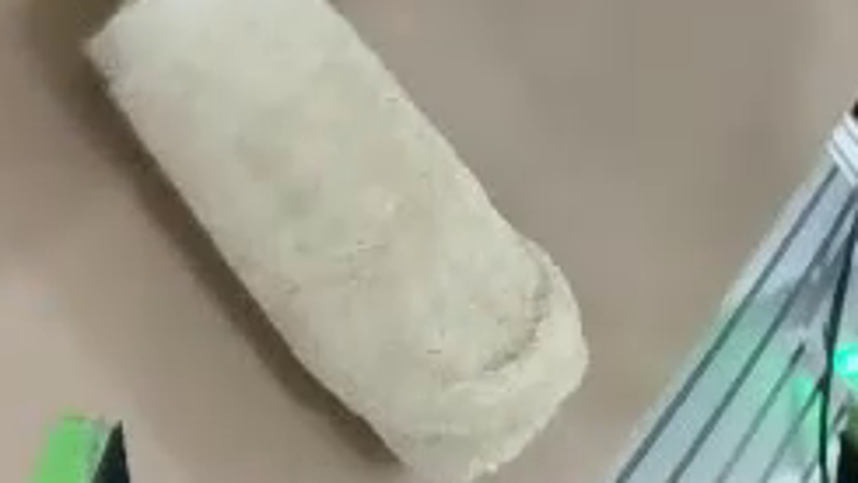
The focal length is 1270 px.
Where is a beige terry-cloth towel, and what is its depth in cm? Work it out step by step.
Location: (341, 208)
Endpoints: (246, 290), (436, 130)
Size in pixels = √((436 − 246)² + (290 − 130)²) = 248 px
Actual size ≈ 8.7 cm
Distance from the camera = focal length × actual size ÷ size in pixels = 1270 × 8.7 ÷ 248 = 44.6 cm
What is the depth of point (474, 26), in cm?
59.8
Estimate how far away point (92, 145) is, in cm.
45.3
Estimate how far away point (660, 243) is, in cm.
61.9
